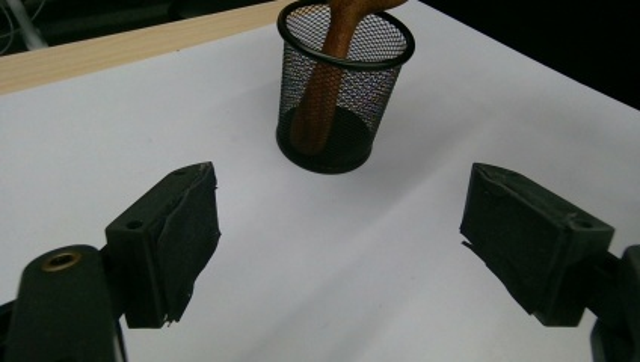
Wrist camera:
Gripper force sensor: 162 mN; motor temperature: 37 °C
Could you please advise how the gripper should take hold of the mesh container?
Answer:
Grip it gently by its sides so the thin mesh isn't bent, and keep it upright.
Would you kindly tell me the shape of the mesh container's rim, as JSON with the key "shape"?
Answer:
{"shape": "round"}
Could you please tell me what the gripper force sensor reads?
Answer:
162 mN
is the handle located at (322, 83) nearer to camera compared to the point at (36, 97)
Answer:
yep
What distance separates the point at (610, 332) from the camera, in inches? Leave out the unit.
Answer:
2.4
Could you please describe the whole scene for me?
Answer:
A dark mesh cup holding a brown object stands on a white surface, with a strip of light wood along one edge. Two black gripper fingers reach in from the left and right, open and holding nothing. The background beyond the surface is mostly dark.
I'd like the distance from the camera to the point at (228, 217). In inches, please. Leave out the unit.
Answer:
8.8
